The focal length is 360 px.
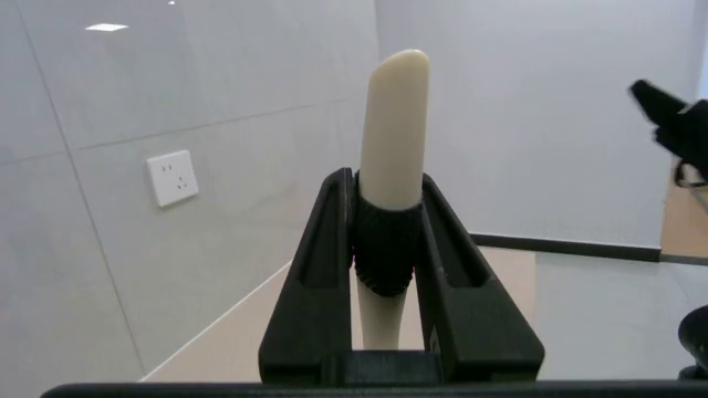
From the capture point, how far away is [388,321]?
0.111m
